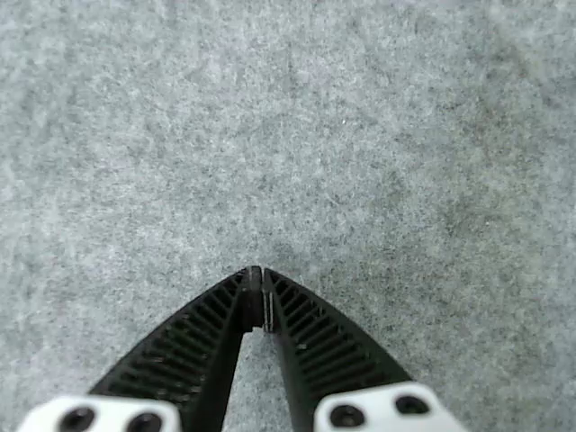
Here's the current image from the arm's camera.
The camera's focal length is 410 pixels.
What's the depth to point (389,41)? Roughly is fine. Tell me briefly.
Estimated at 17 centimetres.
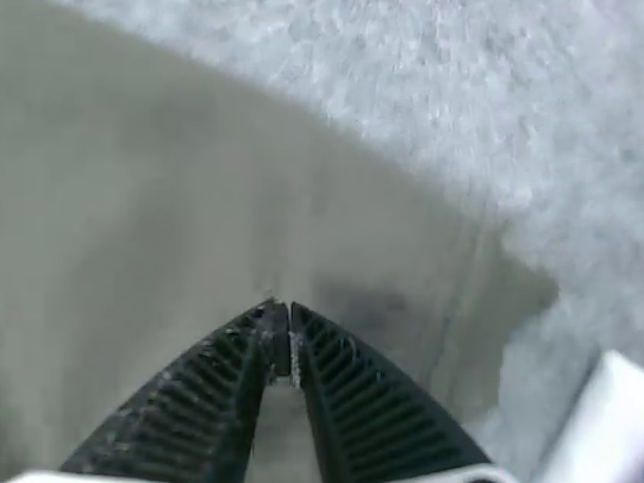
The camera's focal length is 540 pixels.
What's the depth to point (307,144)? Roughly is fine. Tell me briefly.
Estimated at 16 centimetres.
